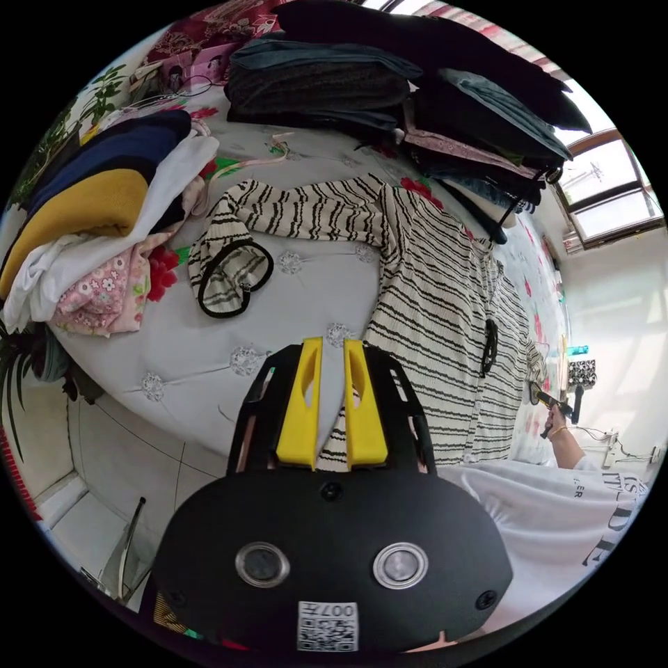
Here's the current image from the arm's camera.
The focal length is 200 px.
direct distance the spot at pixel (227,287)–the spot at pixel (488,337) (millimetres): 518
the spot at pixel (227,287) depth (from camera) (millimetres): 223
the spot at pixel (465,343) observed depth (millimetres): 348
